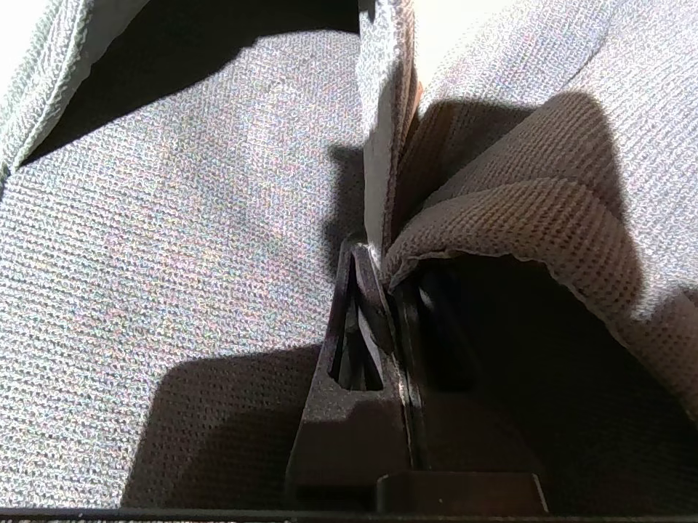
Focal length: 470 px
The camera sees the slippers @ 171,217 at a depth of 4.1 inches.
The nearer to the camera, of point 504,48 and point 216,248, is point 216,248.
From the lens, point 484,50 is about 4.8 inches away.
From the viewpoint of this photo, point 102,83 is 4.2 inches away.
In this image, the depth of point 206,197 is roughly 4.2 inches.
The vector from the slippers @ 171,217 to point 102,83 has a length of 1.4 inches.
The camera sees point 246,282 at a depth of 4.0 inches.
